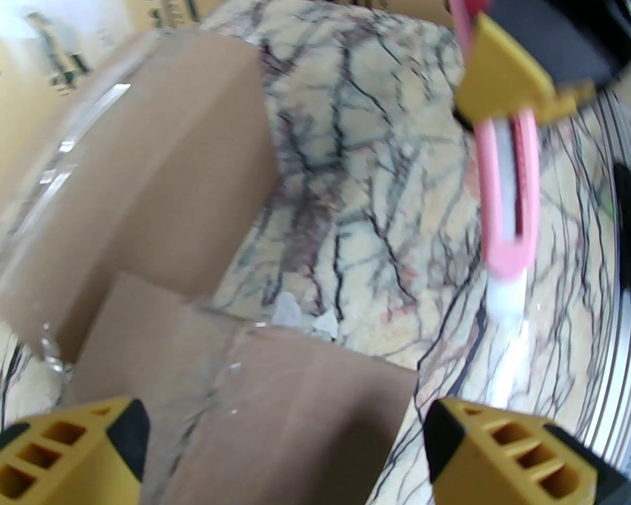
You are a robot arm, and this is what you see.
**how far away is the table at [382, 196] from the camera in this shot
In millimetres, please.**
337 millimetres

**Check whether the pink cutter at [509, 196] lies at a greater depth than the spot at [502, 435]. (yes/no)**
yes

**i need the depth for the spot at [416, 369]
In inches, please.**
10.7 inches

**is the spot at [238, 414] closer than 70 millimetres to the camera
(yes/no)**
no

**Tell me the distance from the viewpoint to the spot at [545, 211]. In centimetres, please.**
31.9 centimetres

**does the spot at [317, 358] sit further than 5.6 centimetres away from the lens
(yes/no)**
yes

